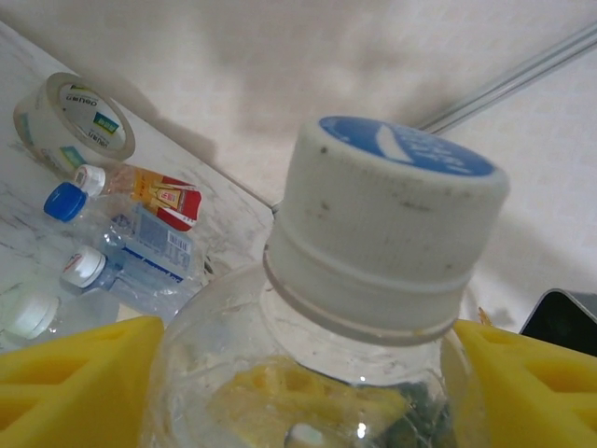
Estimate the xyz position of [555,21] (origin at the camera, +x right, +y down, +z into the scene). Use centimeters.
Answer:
(45.9, -35.8, 64.3)

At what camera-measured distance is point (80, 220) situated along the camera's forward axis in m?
0.34

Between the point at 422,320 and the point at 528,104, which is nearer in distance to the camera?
the point at 422,320

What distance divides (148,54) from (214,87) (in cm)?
10.3

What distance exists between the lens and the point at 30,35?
419 millimetres

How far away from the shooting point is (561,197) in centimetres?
63.1

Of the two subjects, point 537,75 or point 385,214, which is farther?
point 537,75

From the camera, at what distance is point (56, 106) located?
33.3 centimetres

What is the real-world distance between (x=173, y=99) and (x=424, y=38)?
1.355 ft

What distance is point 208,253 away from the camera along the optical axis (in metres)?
0.54

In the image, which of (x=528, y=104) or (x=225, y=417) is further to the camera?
(x=528, y=104)

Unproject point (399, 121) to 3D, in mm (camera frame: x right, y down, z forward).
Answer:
(214, -210, 759)

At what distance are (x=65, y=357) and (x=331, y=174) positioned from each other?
0.06m

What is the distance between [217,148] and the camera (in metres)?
0.67

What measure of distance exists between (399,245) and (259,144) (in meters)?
0.65

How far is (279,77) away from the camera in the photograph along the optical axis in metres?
0.57

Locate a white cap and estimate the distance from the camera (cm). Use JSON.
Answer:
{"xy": [387, 224], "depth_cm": 6.2}

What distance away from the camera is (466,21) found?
58.4cm
